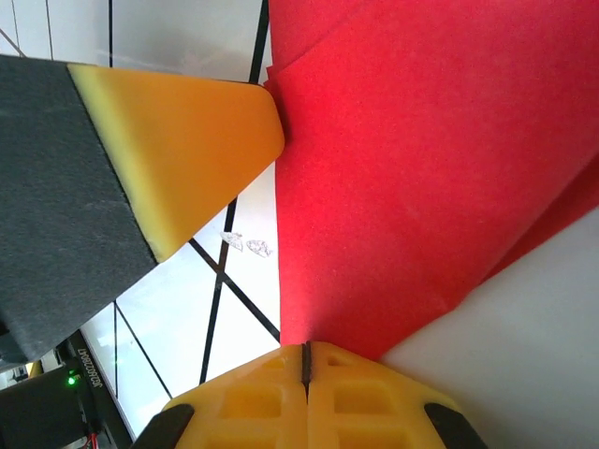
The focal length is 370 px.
What distance is the surface at 507,375 from the camera at? Report lengths in mm.
62 mm

How far does the surface at 378,123 sit from the surface at 99,340? Report lengths in mm.
297 mm

Find the distance between the surface at 378,123 and the camera. Report lengths in mm.
69 mm

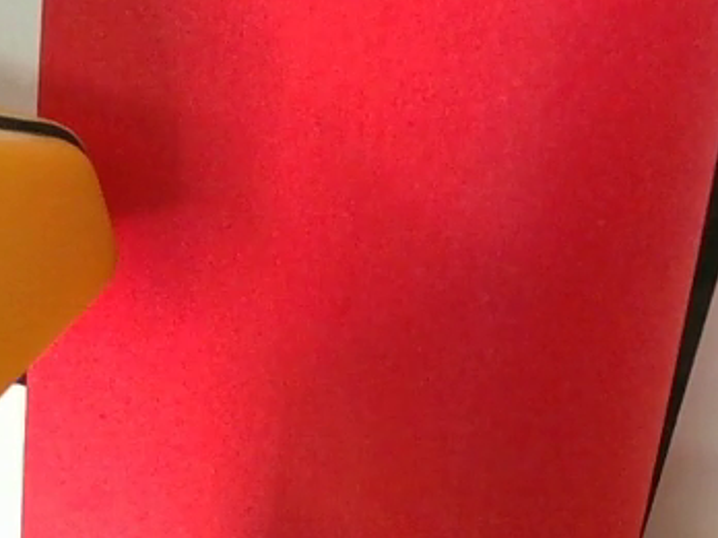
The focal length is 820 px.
What distance is the surface at 632,394 from the camera at? Report lengths in mm.
72 mm

How far does the surface at 275,277 sit from the surface at 180,528? Report lengths in mm.
35 mm

Find the distance between the surface at 180,528 and the camera. Report lengths in mm.
98 mm

